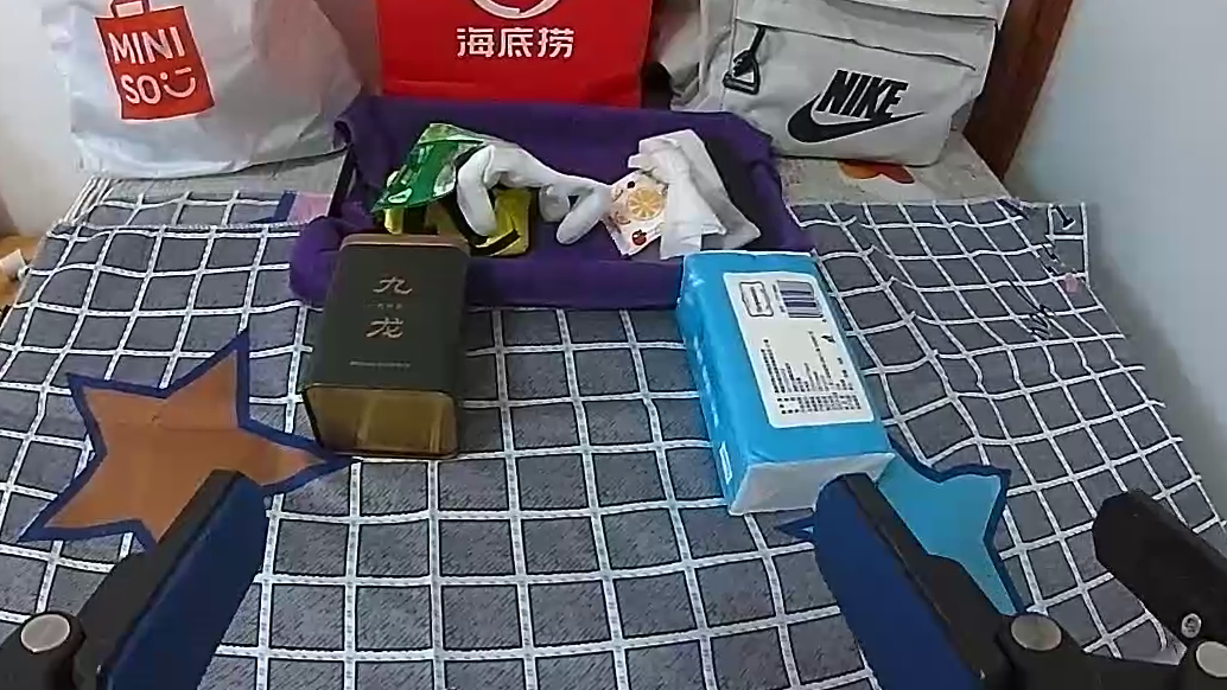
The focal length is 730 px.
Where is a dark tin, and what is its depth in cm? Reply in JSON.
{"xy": [393, 352], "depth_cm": 37.1}
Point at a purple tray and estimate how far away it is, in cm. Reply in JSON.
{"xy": [553, 275], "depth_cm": 46.8}
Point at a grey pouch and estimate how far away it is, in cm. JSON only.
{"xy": [838, 62], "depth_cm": 59.4}
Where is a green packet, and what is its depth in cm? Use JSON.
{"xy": [428, 163], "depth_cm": 51.3}
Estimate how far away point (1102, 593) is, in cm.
32.5
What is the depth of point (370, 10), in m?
0.66
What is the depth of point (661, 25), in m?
0.64
